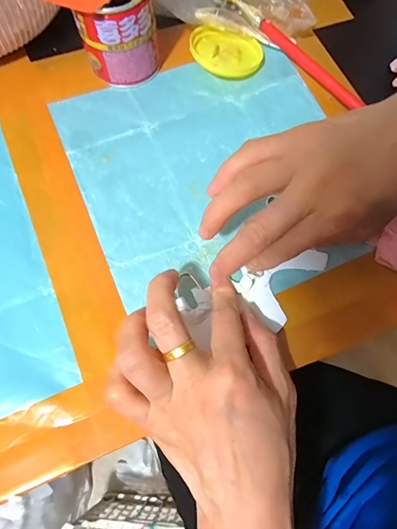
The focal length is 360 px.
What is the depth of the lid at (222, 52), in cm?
33.5
